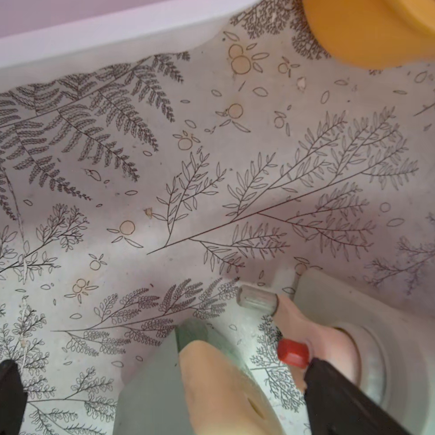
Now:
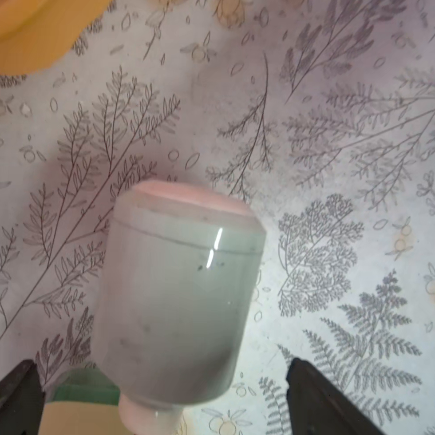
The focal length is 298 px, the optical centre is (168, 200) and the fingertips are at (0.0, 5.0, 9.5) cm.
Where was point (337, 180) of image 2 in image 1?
out of view
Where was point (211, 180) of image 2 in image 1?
[398, 248]
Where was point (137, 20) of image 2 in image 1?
[429, 82]
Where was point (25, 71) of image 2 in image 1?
[332, 54]
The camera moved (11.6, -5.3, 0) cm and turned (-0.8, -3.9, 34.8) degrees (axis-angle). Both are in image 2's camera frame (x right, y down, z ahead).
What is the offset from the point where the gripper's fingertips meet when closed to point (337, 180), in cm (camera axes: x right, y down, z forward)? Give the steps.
Match in image 1: out of view, so can't triangulate
Depth ≈ 17.3 cm
Right of the camera = (x − centre x) × depth / focal length = (337 − 168) × 17.3 / 298 = 9.8 cm
Down from the camera = (y − centre y) × depth / focal length = (180 − 200) × 17.3 / 298 = -1.2 cm
Offset = (right, down, depth) − fingertips = (9.8, -1.2, 17.3) − (0.0, 5.0, 9.5) = (9.8, -6.2, 7.8) cm
Would the fingertips close on that exact spot? no
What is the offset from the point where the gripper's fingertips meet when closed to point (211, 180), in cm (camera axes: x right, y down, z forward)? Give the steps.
Match in image 1: (398, 248)
Lens distortion: small
With the camera's turn undone = (398, 248) rotated by (0.8, 3.9, -34.8) degrees = (415, 92)
Shift in x = 415 − 211 = 204 px
Pixels from centre = 415 − 168 = 247 px
Depth = (focal length × move right − pixels from centre × move ahead) / shift = (298 × 11.6 − 247 × 0) / 204 = (3456.8 − 0) / 204 = 3456.8 / 204 = 16.9 cm
Right of the camera = (x − centre x) × depth / focal length = (211 − 168) × 16.9 / 298 = 2.4 cm
Down from the camera = (y − centre y) × depth / focal length = (180 − 200) × 16.9 / 298 = -1.1 cm
Offset = (right, down, depth) − fingertips = (2.4, -1.1, 16.9) − (0.0, 5.0, 9.5) = (2.4, -6.1, 7.4) cm
Would the fingertips close on that exact spot? no
